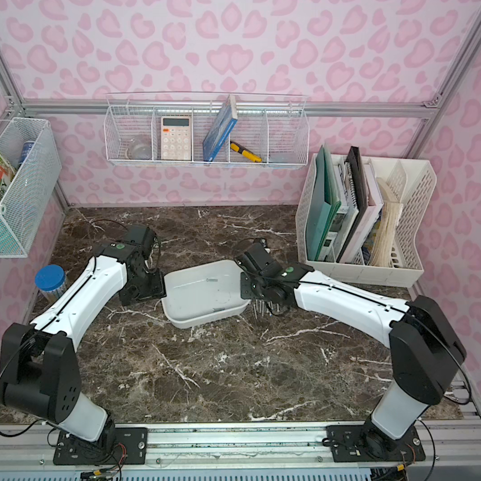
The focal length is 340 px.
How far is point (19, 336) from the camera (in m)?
0.445
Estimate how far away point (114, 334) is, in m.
0.920
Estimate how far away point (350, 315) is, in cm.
53.8
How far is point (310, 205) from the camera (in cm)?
98.3
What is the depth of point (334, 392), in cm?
82.3
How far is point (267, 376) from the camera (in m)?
0.849
